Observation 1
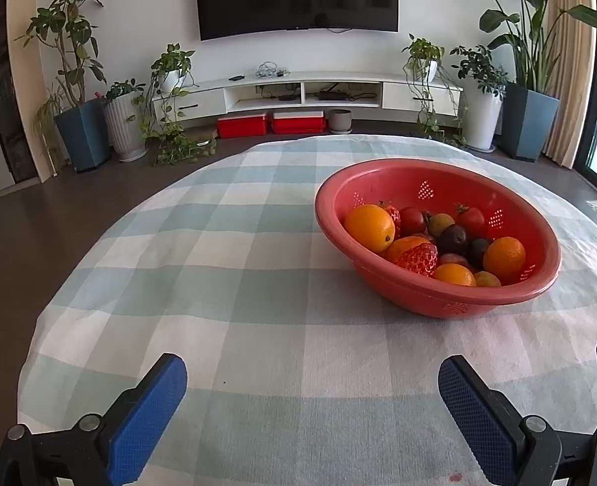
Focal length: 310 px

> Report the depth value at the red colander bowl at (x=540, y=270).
164 mm
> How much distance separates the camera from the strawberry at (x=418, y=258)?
194 mm
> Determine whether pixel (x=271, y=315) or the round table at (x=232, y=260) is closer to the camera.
pixel (x=271, y=315)
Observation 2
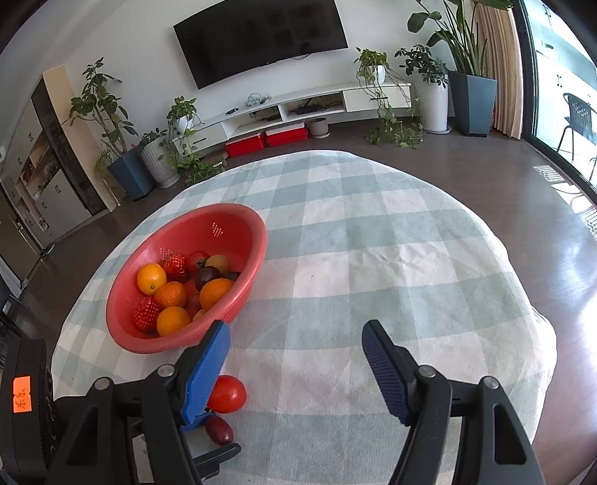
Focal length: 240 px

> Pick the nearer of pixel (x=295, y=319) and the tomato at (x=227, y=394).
the tomato at (x=227, y=394)
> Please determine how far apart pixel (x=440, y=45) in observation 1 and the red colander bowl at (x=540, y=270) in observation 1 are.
2275 mm
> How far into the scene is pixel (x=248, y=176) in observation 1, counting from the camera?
424 mm
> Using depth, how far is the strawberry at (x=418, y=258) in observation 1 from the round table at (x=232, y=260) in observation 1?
165 mm
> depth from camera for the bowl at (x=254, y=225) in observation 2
224 mm
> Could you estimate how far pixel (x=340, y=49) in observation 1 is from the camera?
1844 mm
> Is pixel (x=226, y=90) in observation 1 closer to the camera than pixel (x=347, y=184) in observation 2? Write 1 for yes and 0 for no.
0
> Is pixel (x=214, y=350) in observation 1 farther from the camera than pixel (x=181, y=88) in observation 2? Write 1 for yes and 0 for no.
0
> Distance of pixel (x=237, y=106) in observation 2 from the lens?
1912 mm
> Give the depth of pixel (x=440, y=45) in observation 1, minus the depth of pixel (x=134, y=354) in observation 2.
1500 mm
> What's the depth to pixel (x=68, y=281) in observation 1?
270 mm
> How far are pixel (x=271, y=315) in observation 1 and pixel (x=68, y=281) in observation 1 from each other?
241 mm
